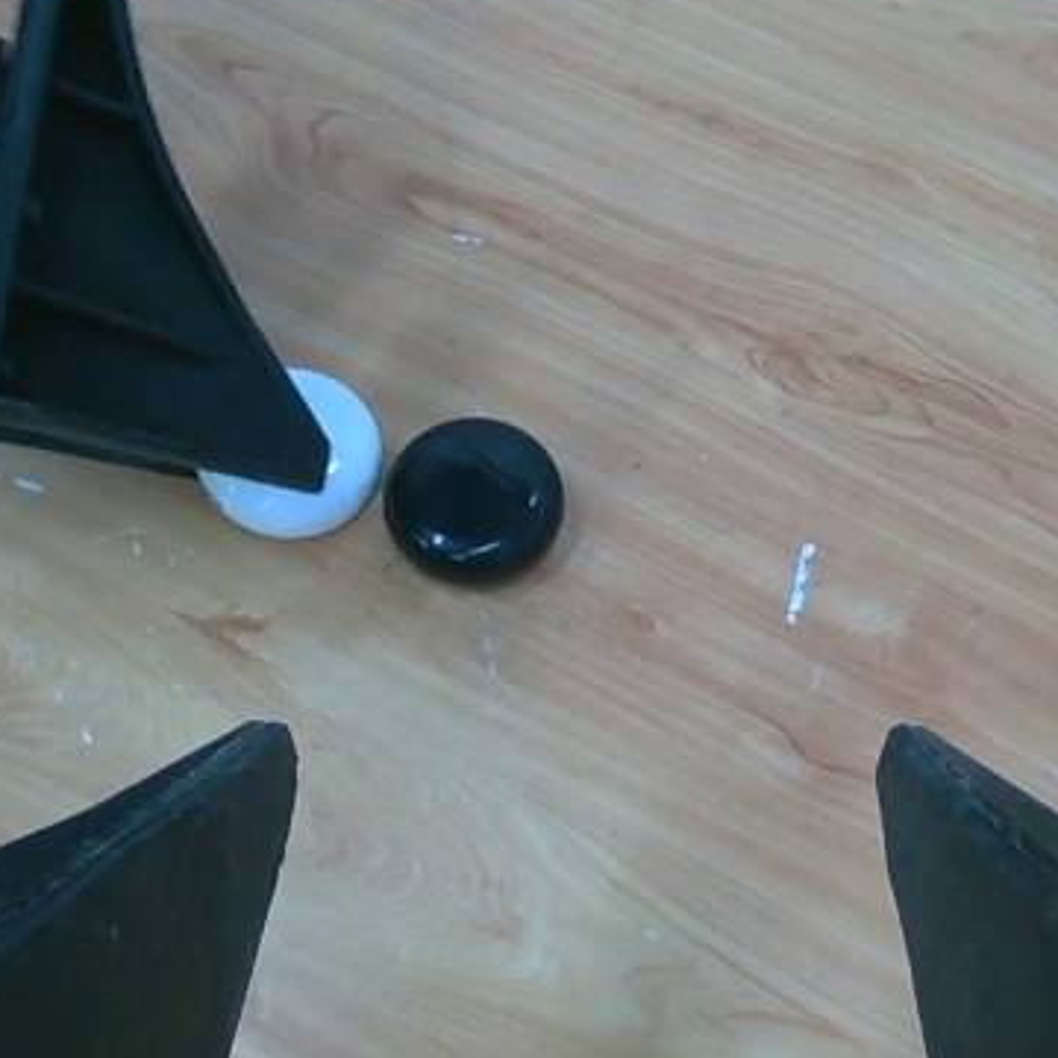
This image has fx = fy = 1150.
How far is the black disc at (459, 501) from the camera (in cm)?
30.7
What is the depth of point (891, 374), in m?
0.358
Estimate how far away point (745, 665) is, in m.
0.314
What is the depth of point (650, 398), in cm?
34.8
